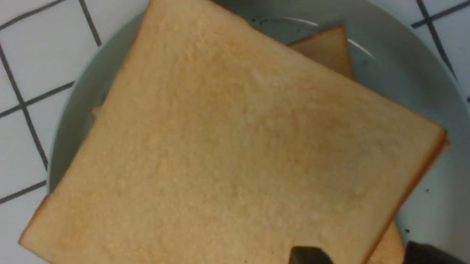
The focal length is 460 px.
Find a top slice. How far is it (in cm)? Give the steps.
Pixel: (249, 158)
Edges: (97, 118), (363, 263)
Size in the image = sqrt((363 - 97)^2 + (263 - 118)^2) = 303 px
Actual size ≈ 10.9 cm
Depth = focal length * actual size / size in the image = 460 * 10.9 / 303 = 16.5 cm
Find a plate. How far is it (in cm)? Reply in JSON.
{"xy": [290, 6], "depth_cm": 20.6}
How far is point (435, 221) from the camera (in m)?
0.207
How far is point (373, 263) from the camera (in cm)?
19.0
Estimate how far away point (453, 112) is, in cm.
19.5
